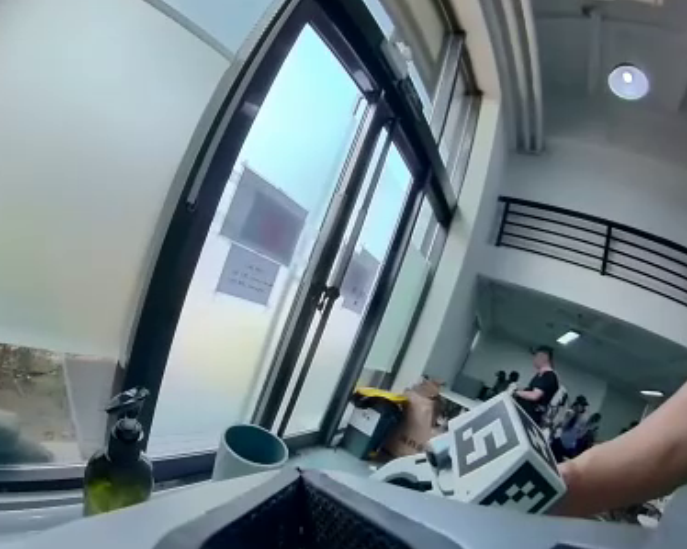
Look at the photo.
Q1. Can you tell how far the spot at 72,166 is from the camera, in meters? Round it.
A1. 0.59 m

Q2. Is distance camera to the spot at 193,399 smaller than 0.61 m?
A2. No

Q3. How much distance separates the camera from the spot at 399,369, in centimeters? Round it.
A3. 281 cm

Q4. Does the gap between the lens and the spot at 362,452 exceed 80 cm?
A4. Yes

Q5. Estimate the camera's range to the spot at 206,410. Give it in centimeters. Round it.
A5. 112 cm

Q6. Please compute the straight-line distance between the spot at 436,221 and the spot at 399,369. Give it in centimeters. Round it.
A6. 163 cm

